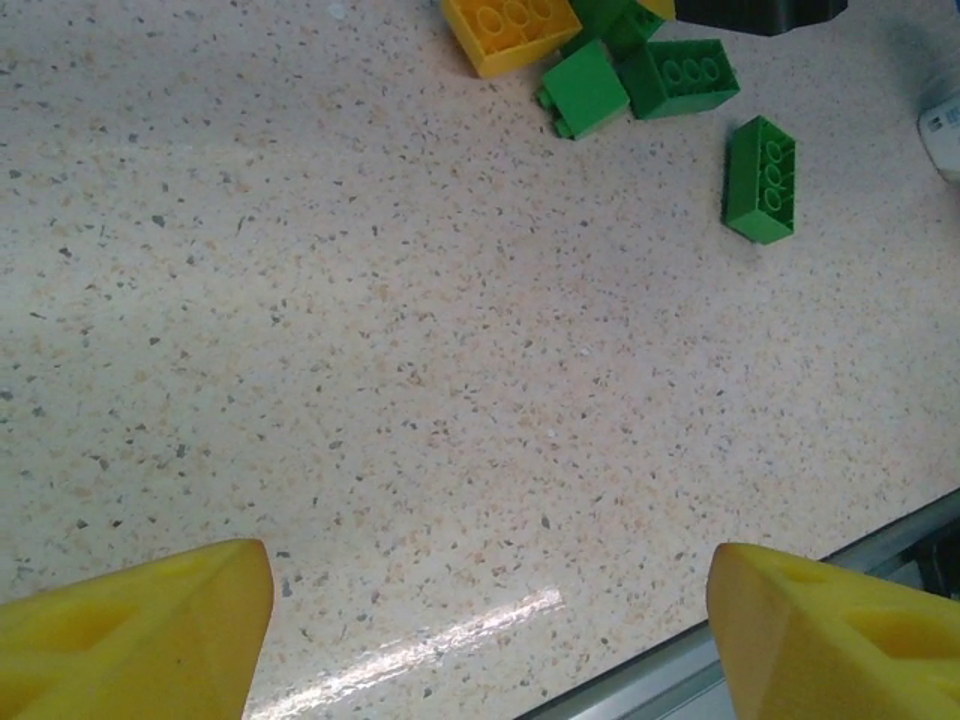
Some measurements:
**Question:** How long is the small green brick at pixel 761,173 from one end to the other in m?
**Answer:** about 0.071 m

